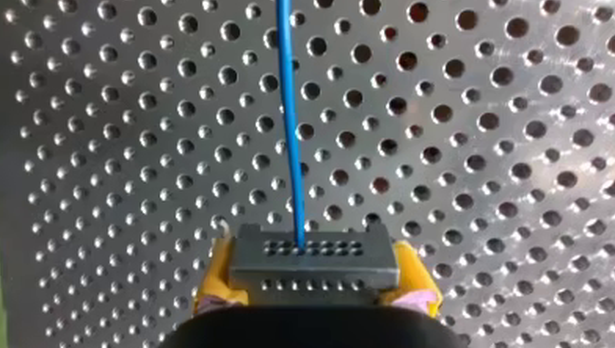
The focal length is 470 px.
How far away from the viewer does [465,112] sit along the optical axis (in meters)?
0.21

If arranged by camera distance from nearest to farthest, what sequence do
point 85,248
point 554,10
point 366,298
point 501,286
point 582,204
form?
point 366,298, point 554,10, point 582,204, point 501,286, point 85,248

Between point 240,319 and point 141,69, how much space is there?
0.598 feet

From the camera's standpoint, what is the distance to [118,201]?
266 millimetres

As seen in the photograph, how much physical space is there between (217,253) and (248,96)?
0.382 ft

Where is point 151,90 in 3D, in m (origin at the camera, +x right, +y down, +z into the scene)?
(-0.077, -0.041, 0.234)

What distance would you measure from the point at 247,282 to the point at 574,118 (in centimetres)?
16.4

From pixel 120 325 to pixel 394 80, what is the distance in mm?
225

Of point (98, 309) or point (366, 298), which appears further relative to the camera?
point (98, 309)

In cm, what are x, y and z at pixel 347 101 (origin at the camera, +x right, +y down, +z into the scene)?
(1.9, -3.4, 22.0)

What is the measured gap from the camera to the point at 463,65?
0.674 ft

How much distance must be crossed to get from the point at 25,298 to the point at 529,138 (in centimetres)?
31.0

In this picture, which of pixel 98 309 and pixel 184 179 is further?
pixel 98 309

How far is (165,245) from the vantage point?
0.876 ft

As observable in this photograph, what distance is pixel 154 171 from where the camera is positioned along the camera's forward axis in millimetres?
253

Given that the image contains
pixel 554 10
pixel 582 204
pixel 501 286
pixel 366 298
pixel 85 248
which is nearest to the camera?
pixel 366 298

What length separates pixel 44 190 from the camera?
26.8cm

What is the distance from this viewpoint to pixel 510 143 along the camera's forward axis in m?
0.21

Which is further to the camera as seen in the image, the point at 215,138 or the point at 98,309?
the point at 98,309

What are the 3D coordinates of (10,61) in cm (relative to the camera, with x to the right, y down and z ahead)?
(-15.1, -5.7, 24.2)

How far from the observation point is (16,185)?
0.27m

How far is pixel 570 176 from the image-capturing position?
0.21 m

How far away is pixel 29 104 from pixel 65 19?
0.171 feet
